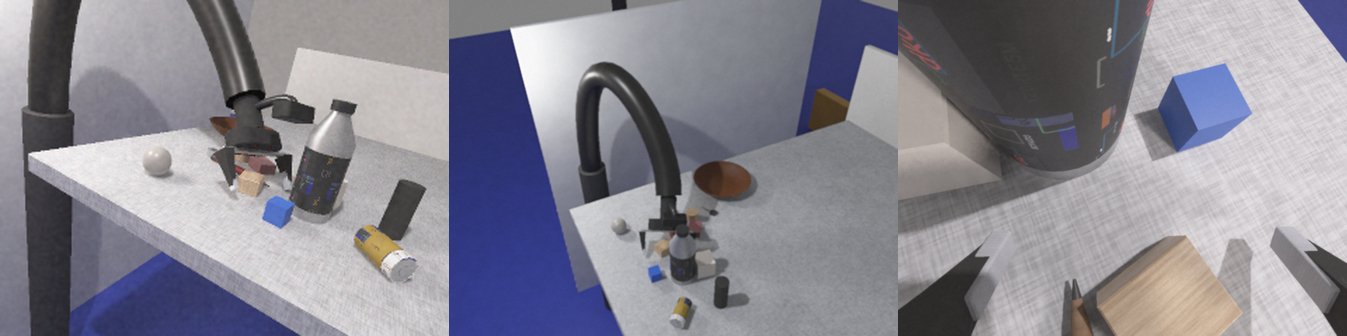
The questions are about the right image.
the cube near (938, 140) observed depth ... 72mm
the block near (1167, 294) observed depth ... 85mm
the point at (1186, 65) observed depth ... 145mm
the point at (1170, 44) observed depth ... 148mm
